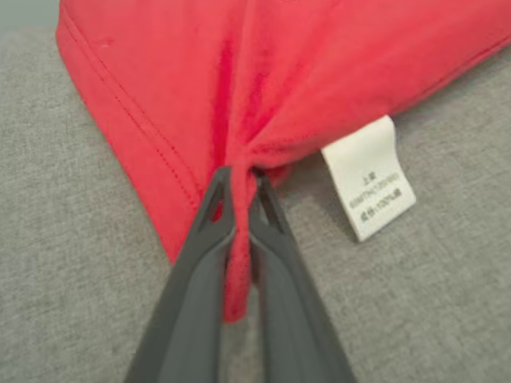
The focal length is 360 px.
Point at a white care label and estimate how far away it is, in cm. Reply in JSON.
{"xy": [369, 177], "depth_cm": 10.8}
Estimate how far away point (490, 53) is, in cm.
15.8
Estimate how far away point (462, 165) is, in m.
0.122
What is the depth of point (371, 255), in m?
0.104
